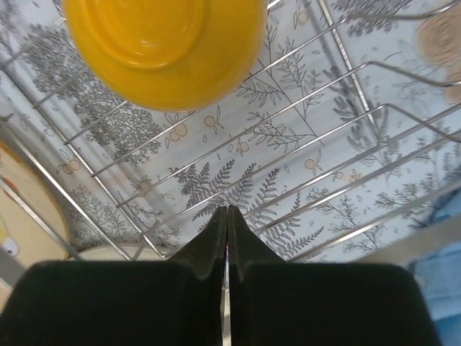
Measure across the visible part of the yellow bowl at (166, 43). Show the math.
Real size ≈ 9.0 cm
Edge pixels: (81, 55), (257, 55)
Size in the image = 257 - 81 = 176 px
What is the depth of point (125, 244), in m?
0.266
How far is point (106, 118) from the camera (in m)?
0.220
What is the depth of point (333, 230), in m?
0.257
